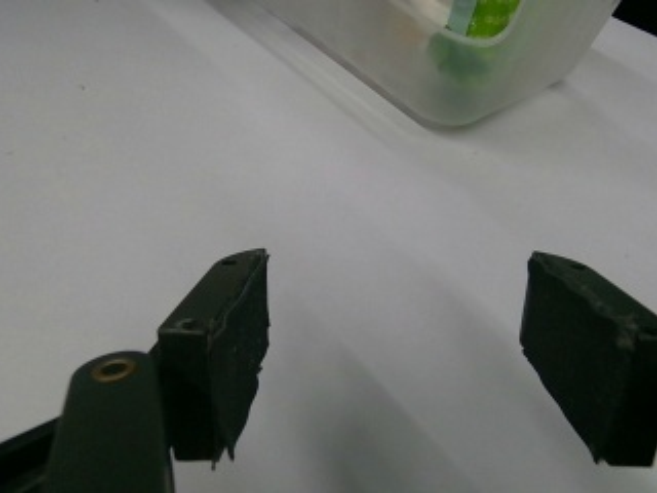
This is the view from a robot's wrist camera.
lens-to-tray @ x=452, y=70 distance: 0.194 m.
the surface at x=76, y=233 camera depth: 0.164 m.
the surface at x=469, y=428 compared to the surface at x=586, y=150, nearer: The surface at x=469, y=428.
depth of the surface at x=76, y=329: 0.141 m.
